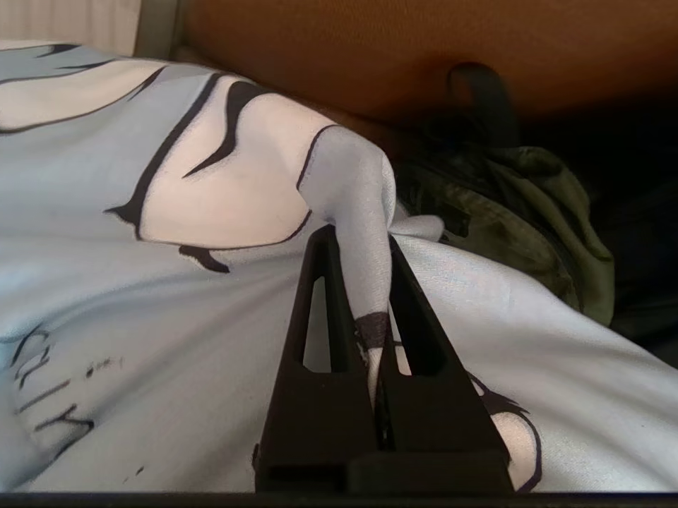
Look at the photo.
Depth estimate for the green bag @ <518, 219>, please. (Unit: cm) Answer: approx. 37 centimeters
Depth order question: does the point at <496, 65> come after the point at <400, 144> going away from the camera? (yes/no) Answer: no
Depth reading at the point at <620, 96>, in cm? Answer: approx. 36 centimeters
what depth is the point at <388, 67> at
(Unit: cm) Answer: approx. 38 centimeters
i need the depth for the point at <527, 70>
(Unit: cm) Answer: approx. 35 centimeters
